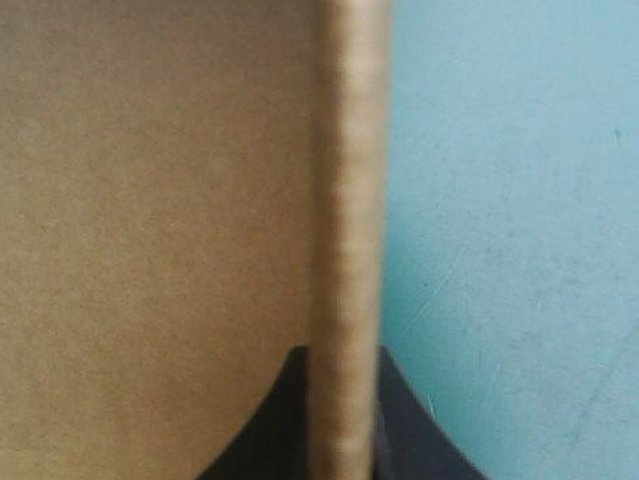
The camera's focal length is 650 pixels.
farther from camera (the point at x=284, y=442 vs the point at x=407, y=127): the point at x=407, y=127
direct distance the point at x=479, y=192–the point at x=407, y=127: 4.9 centimetres
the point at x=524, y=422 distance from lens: 29.4 centimetres
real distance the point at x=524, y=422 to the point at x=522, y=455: 1.4 centimetres
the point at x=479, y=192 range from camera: 31.6 centimetres
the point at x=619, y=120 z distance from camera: 31.2 centimetres
